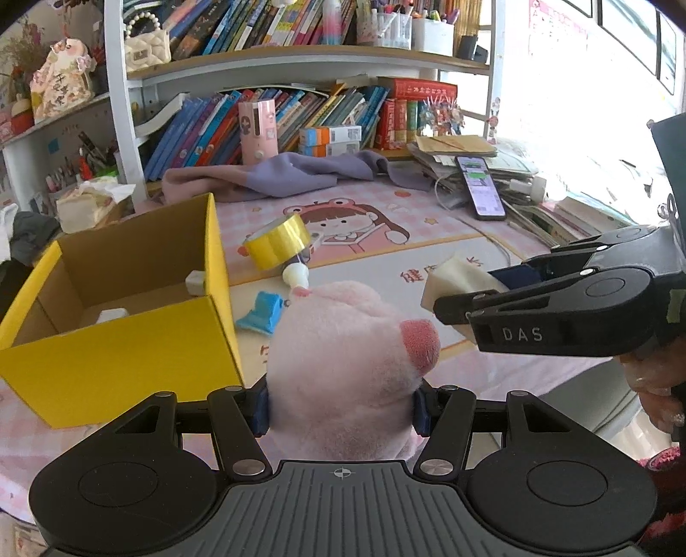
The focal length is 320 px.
From this vantage point, how far off is the spot at pixel (221,189) (cm)? Round it. -> 62 cm
Which one is less deep in the scene, the spot at pixel (409,397) or the spot at pixel (483,169)? -> the spot at pixel (409,397)
what depth is the spot at pixel (169,323) at
(Unit: cm) Round it. -> 20 cm
